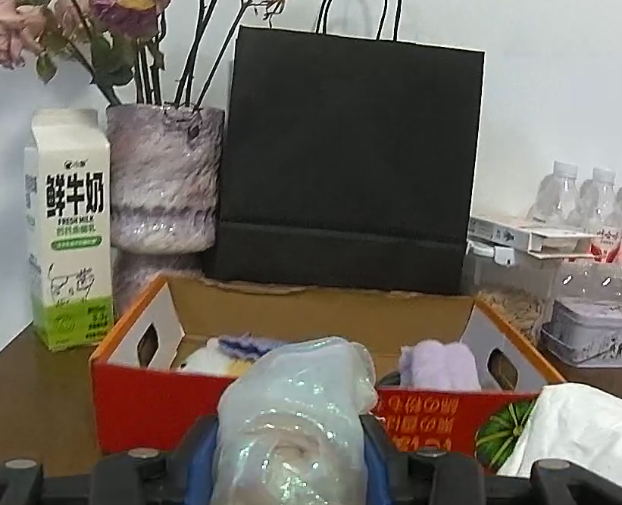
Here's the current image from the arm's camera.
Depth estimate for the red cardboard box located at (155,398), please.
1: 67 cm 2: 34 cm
2
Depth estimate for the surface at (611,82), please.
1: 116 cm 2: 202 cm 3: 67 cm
3
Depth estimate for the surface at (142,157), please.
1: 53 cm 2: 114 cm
1
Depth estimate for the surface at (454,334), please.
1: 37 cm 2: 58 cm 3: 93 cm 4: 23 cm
2
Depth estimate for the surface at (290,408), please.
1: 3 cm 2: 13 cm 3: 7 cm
2
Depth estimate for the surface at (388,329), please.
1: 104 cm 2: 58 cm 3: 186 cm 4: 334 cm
2
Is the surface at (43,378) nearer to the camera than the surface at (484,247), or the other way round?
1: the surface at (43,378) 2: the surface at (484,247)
1
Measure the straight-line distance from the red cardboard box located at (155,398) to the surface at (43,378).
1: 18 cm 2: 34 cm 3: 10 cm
1
